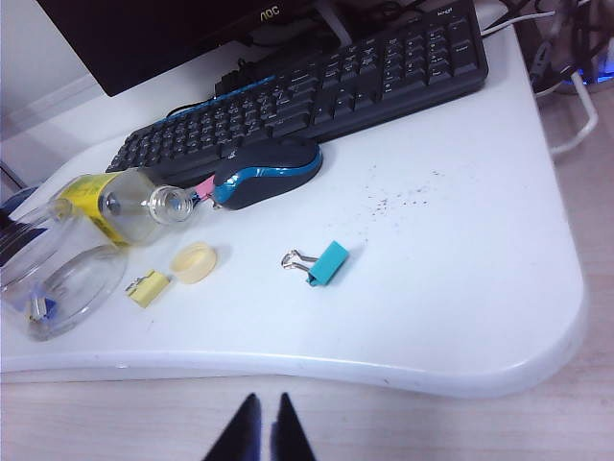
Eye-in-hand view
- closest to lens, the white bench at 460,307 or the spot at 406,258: the white bench at 460,307
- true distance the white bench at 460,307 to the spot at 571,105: 10 inches
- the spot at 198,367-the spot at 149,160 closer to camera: the spot at 198,367
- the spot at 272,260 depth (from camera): 11 inches
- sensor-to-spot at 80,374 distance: 13 inches
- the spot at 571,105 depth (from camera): 14 inches
